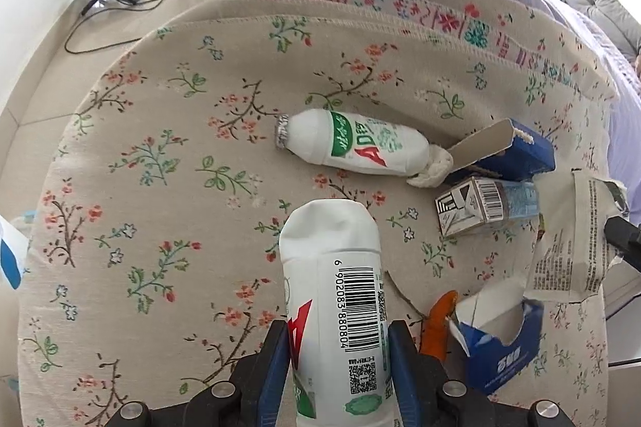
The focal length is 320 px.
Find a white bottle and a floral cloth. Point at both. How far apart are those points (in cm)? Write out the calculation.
White bottle: pixel (328, 242), depth ≈ 10.8 cm
Floral cloth: pixel (154, 279), depth ≈ 17.0 cm
Difference in the image plane ≈ 11.2 cm
Depth difference = 17.0 − 10.8 = 6.2 cm
Total distance = √(difference in the image plane² + depth difference²) = √(11.2² + 6.2²) = 12.8 cm
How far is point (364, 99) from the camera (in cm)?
23.2
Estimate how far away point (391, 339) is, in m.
0.11
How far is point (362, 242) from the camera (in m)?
0.11
